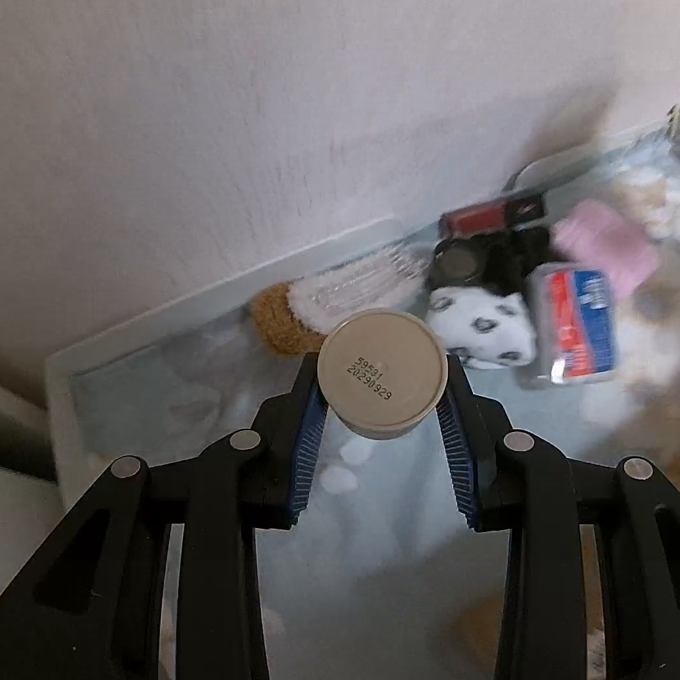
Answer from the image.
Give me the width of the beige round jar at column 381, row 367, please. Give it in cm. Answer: That'd be about 3.3 centimeters.
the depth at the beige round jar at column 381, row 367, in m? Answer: Around 0.101 meters.
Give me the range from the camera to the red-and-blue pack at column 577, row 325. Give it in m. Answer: Its depth is about 0.231 meters.
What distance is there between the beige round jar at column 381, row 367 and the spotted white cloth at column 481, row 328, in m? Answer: 0.138 meters or so.
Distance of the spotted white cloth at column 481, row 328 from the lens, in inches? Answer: Roughly 8.9 inches.
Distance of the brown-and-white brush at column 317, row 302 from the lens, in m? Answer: About 0.231 meters.
